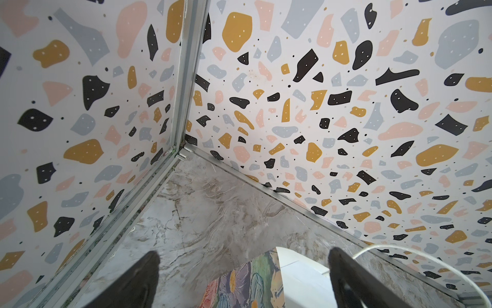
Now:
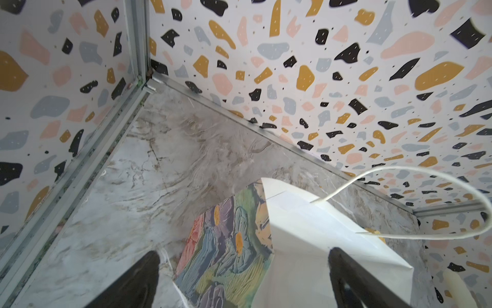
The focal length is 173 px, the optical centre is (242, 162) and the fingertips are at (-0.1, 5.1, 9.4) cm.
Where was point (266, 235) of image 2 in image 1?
[280, 303]
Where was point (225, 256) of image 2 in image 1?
out of view
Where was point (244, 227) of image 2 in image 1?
[260, 294]
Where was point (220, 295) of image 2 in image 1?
out of view
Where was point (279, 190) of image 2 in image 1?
[292, 259]
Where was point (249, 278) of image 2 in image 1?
out of view
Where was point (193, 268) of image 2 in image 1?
out of view
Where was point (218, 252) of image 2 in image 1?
out of view
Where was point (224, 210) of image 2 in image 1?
[240, 275]
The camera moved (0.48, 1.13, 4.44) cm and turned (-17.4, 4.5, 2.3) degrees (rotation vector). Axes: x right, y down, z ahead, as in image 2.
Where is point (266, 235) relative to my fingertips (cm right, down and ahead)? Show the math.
In image 1: (280, 303)
Lens distortion: small
Without the rotation = (280, 303) rotated by (17.4, -4.5, -2.3) degrees = (265, 229)
Parallax in y = 229 - 235 = -6 px, too small to triangulate
Estimated depth ≈ 13.5 cm
Right of the camera ≈ 1.9 cm
Down from the camera ≈ 5.3 cm
Offset = (right, down, depth) - fingertips = (1.9, 5.3, 13.5) - (-0.1, 5.1, 9.4) = (2.0, 0.2, 4.1) cm
Would the fingertips close on that exact spot? no
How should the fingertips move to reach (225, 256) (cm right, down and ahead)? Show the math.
In image 1: out of view, so can't triangulate
Estimated depth ≈ 18.2 cm
Right of the camera ≈ -1.9 cm
Down from the camera ≈ 9.2 cm
Offset = (right, down, depth) - fingertips = (-1.9, 9.2, 18.2) - (-0.1, 5.1, 9.4) = (-1.8, 4.1, 8.8) cm
Would the fingertips close on that exact spot? no
